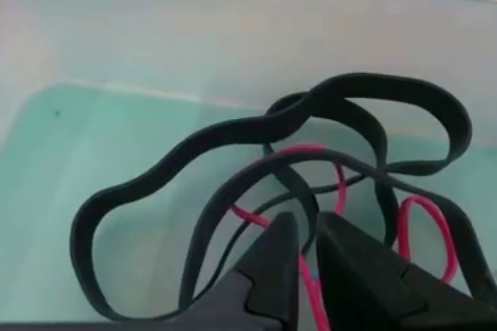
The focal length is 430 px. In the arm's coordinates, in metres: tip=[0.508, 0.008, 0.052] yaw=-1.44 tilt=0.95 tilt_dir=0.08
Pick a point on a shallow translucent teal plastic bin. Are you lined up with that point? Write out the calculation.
Shallow translucent teal plastic bin: pixel (40, 58)
Going straight down, the gripper lands at: (283, 286)
Error right in the picture ≈ -0.105 m
Error up in the picture ≈ 0.091 m
Picture right, in the arm's axes = (cos(yaw), sin(yaw)) = (cos(-1.44), sin(-1.44)) = (0.130, -0.991)
Picture up, in the arm's axes = (-sin(yaw), cos(yaw)) = (0.991, 0.130)
Move = error right * picture right + error up * picture up = -0.105 * (0.130, -0.991) + 0.091 * (0.991, 0.130) = (0.077, 0.116) m
Goal = tip + move = (0.508, 0.008) + (0.077, 0.116) = (0.585, 0.124) m
Length of the move = sqrt(0.077^2 + 0.116^2) = 0.139 m
Lined up (within 0.02 m)? 0.139 >= 0.02, so no
